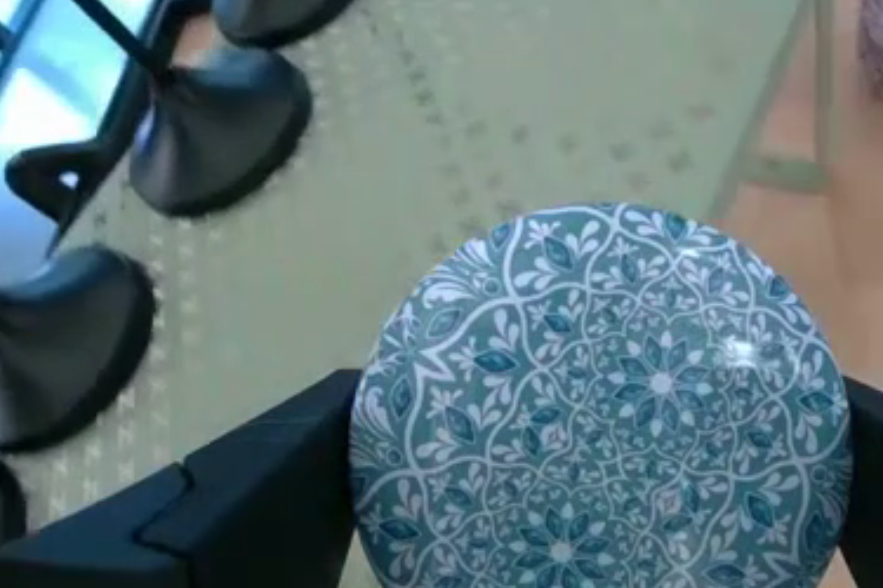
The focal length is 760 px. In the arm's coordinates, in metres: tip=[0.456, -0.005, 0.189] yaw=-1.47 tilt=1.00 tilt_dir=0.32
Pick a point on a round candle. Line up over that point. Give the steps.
Round candle: pixel (608, 384)
Spot straight below the gripper: (588, 405)
Error right in the image ~ 0.006 m
Error up in the image ~ -0.007 m, ignoring height (the point only appears above the landing spot because of the viewpoint)
Image right, in the arm's axes = (cos(yaw), sin(yaw)) = (cos(-1.47), sin(-1.47)) = (0.101, -0.995)
Image up, in the arm's axes = (-sin(yaw), cos(yaw)) = (0.995, 0.101)
Move = error right * image right + error up * image up = 0.006 * (0.101, -0.995) + (-0.007) * (0.995, 0.101) = (-0.006, -0.007) m
Target = tip + move = (0.456, -0.005) + (-0.006, -0.007) = (0.450, -0.012) m
Distance to move = sqrt((-0.006)**2 + (-0.007)**2) = 0.009 m
Lined up before the move (within 0.02 m)? 0.009 < 0.02, so yes
